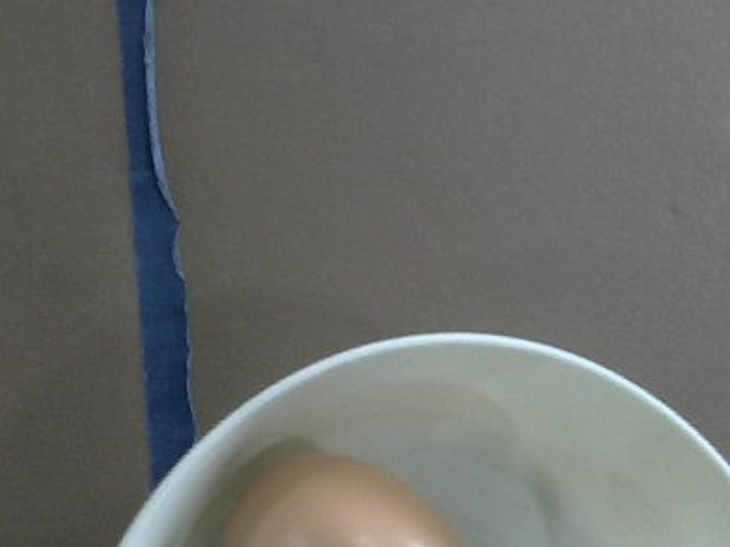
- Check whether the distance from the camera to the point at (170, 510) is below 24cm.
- Yes.
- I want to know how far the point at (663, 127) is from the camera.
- 0.217m.
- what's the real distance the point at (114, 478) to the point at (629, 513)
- 0.104m.
